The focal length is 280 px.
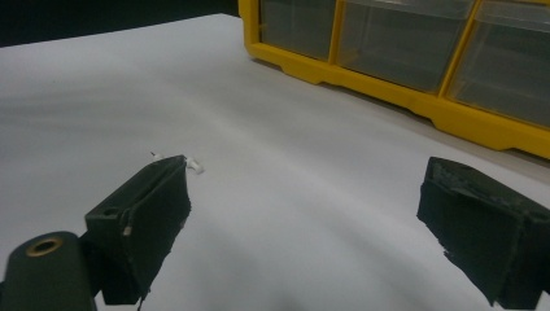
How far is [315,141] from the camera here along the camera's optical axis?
0.242 m

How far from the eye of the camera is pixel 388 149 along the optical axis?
9.22 inches

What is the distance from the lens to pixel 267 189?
0.196 metres

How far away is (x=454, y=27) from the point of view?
0.225 meters

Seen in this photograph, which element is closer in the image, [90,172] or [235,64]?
[90,172]

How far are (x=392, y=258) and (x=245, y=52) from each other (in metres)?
0.361

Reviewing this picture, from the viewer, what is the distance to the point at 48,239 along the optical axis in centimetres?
6.0

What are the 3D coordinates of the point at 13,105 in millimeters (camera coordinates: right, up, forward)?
(-264, 52, 284)

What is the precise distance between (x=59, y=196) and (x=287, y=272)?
161 mm

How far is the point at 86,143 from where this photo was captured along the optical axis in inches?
9.29

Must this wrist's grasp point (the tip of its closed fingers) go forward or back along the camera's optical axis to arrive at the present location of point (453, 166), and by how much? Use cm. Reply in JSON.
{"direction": "back", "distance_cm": 3.2}

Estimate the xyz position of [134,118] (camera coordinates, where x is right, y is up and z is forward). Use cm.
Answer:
(-13.4, 3.6, 26.8)

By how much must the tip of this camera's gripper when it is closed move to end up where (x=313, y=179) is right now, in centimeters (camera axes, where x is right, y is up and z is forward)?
(1.9, -0.9, 9.2)

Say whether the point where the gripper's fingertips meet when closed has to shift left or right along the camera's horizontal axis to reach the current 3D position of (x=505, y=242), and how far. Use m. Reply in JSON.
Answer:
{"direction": "right", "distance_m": 0.043}

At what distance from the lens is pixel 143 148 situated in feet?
0.759

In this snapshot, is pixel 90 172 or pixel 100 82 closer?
pixel 90 172

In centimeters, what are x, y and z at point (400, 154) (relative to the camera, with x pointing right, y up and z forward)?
(10.3, 0.1, 22.9)

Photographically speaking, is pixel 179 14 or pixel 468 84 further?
pixel 179 14

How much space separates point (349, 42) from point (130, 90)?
0.811ft

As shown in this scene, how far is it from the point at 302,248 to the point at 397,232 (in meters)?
0.059

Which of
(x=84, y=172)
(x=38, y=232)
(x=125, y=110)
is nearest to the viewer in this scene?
(x=38, y=232)

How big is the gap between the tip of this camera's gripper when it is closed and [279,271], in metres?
0.063

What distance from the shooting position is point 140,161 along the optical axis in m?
0.217

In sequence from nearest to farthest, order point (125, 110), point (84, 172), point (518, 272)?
1. point (518, 272)
2. point (84, 172)
3. point (125, 110)

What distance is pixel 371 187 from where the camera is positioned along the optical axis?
0.198 metres

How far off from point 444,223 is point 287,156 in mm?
152

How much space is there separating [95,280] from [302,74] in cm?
31.2
